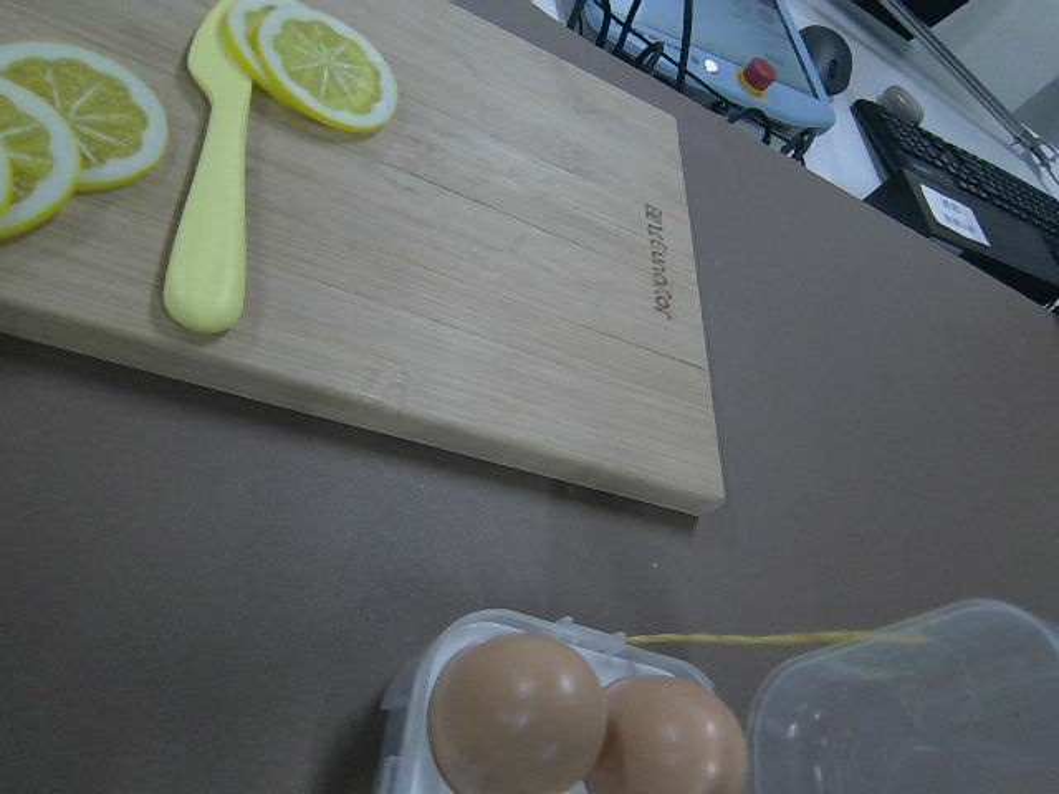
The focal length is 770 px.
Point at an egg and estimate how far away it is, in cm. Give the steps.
Position in the image: (517, 712)
Edges: (427, 713), (604, 713)
Size in pixels = 604 - 427 = 177 px
Real size ≈ 4.4 cm
Depth = focal length × real size / size in pixels = 770 × 4.4 / 177 = 19.1 cm
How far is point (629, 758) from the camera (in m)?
0.195
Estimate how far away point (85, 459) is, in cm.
21.2
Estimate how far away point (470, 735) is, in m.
0.184
